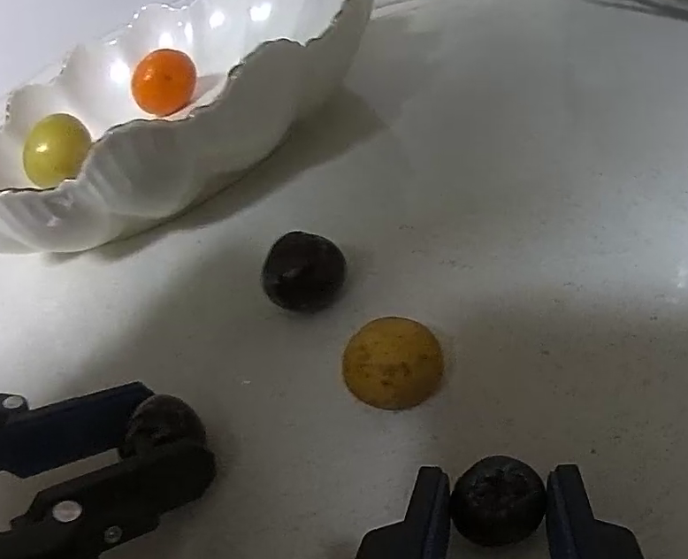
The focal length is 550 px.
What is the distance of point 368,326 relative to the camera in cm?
15.1

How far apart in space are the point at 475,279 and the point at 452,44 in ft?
0.722

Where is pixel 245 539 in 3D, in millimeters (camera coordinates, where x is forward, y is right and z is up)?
(137, -31, -69)

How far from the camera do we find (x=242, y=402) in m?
0.171

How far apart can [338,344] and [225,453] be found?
0.050 meters

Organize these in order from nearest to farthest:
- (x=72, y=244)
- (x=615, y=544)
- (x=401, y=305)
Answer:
(x=615, y=544) < (x=401, y=305) < (x=72, y=244)

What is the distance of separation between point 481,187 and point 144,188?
137 millimetres

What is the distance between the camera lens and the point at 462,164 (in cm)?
22.8

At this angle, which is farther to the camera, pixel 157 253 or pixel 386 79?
pixel 386 79

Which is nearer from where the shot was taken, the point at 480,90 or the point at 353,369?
the point at 353,369

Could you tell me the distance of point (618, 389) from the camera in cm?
13.4

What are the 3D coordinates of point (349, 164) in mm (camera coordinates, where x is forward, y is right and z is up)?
(252, 1, 53)

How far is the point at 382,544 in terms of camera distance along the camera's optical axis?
91 millimetres

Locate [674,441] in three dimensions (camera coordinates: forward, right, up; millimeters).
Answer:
(118, 84, -42)

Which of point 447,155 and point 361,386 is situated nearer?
point 361,386

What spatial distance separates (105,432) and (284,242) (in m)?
0.086

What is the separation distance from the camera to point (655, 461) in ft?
0.380

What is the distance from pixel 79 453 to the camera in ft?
0.485

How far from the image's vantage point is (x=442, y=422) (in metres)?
0.145

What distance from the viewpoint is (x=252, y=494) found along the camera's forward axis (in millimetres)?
147

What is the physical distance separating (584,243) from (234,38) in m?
0.313

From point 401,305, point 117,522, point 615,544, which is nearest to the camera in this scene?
point 615,544

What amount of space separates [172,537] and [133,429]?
0.033 m
